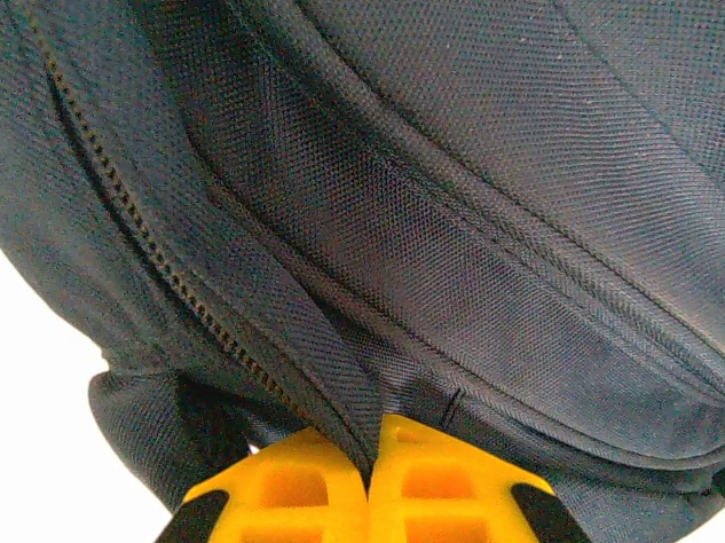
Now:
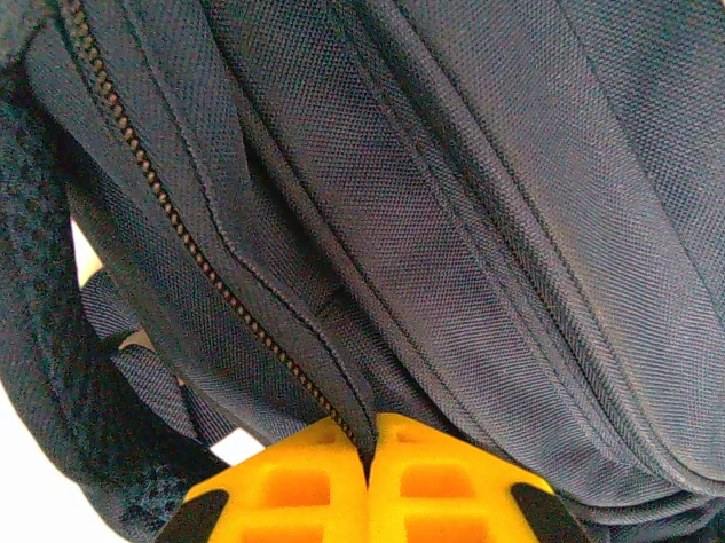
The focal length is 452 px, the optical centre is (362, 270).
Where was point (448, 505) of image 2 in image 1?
on the gripper
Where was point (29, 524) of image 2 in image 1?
out of view
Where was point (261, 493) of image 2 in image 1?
on the gripper
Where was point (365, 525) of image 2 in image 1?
on the gripper
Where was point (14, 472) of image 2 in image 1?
out of view
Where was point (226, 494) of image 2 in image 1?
on the gripper
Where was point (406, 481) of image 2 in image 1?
on the gripper
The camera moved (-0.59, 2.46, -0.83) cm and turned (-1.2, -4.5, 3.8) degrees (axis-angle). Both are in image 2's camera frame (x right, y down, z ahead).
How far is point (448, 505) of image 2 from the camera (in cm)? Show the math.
In image 1: it moves with the camera, so can't triangulate
Depth ≈ 6.0 cm
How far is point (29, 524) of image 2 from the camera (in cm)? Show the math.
In image 1: out of view, so can't triangulate
Depth ≈ 16.6 cm
